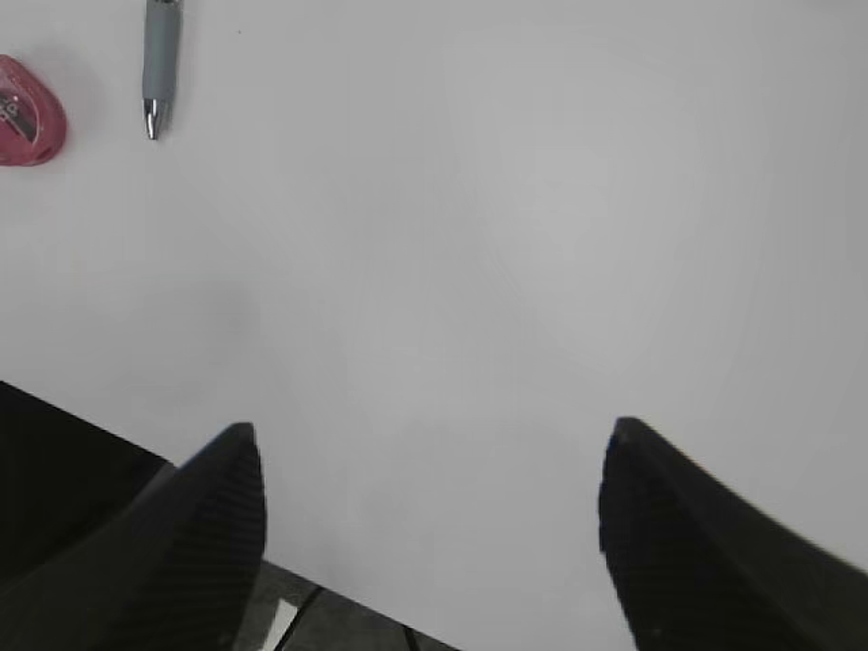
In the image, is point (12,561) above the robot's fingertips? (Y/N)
N

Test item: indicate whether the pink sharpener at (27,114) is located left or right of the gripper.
Left

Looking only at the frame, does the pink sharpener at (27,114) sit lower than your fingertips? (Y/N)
N

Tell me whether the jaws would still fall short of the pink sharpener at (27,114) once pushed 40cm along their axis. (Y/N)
N

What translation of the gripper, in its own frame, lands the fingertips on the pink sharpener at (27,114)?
Left by 15.5cm / up by 3.1cm / forward by 17.5cm

